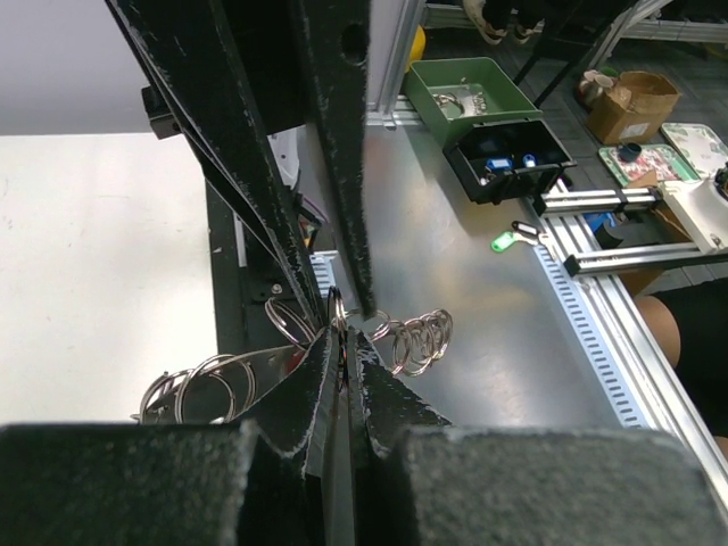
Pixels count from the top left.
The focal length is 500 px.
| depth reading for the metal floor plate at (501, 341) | 69.2 cm |
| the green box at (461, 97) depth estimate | 99.6 cm |
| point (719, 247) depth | 83.5 cm |
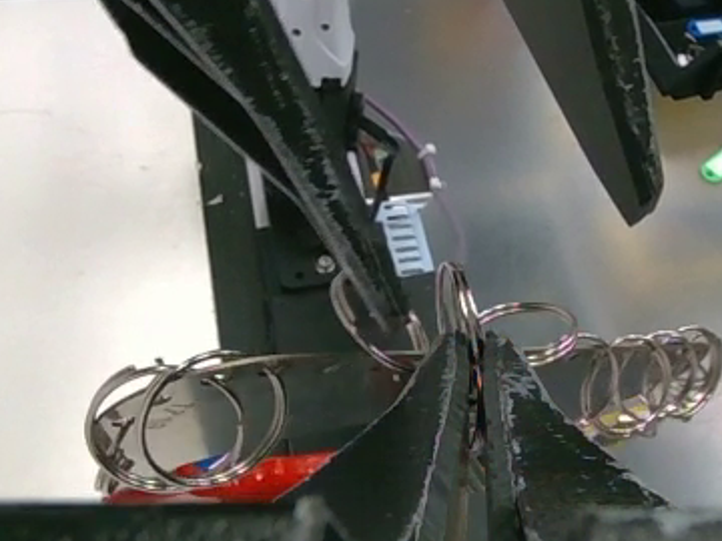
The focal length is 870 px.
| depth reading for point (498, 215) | 71.0 cm |
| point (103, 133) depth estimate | 73.2 cm |
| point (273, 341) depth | 63.9 cm |
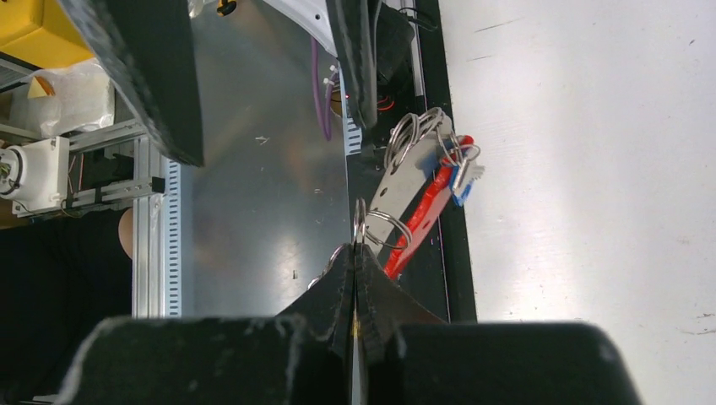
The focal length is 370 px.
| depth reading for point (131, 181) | 69.3 cm |
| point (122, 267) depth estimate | 79.2 cm |
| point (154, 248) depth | 68.0 cm |
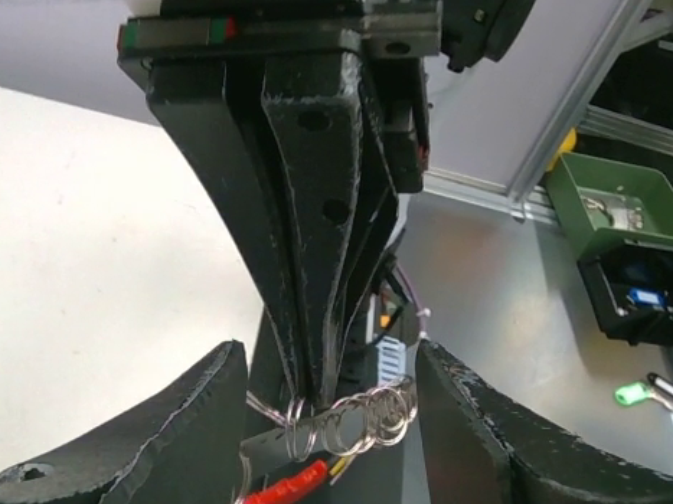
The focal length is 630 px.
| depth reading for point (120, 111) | 90.6 cm |
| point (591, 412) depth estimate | 71.1 cm |
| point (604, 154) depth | 246.8 cm |
